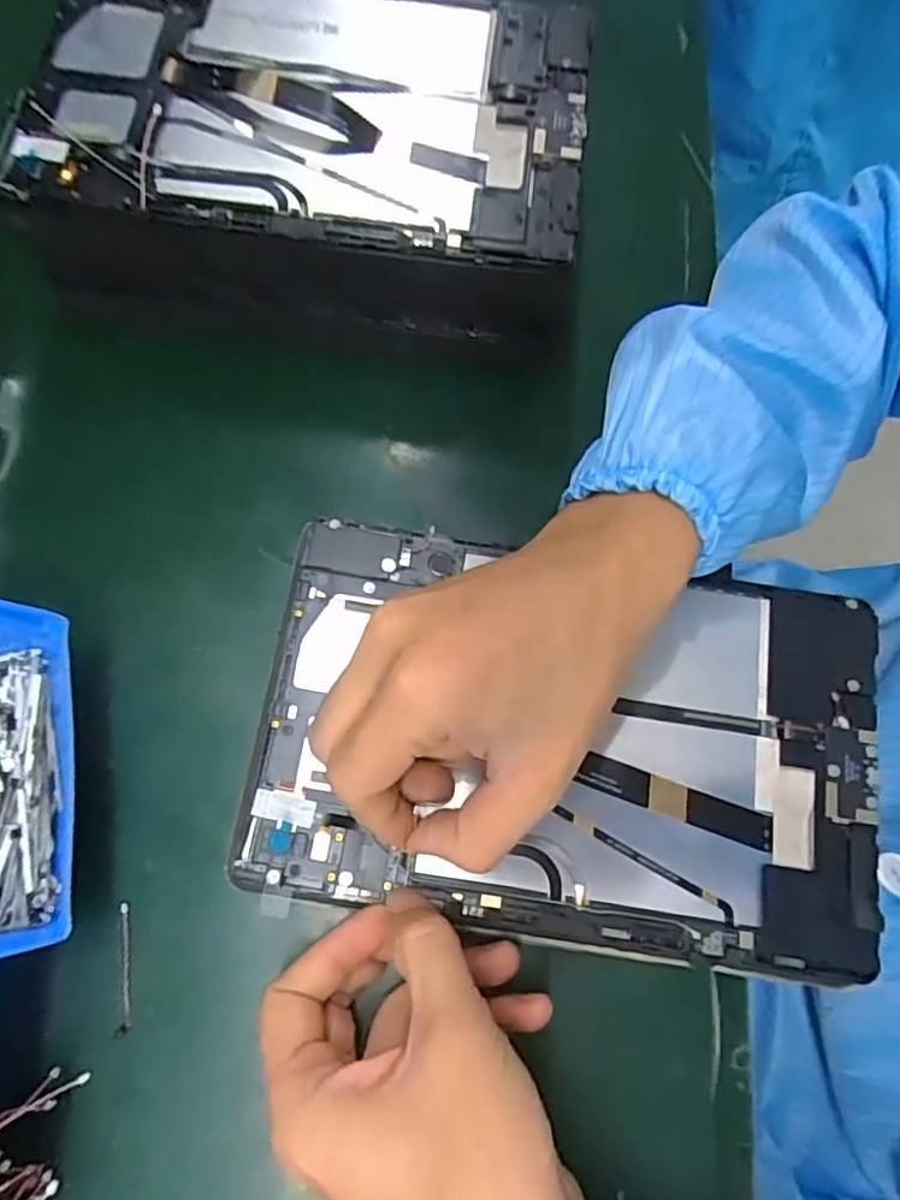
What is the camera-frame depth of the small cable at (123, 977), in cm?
27.6
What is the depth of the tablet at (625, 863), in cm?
28.2
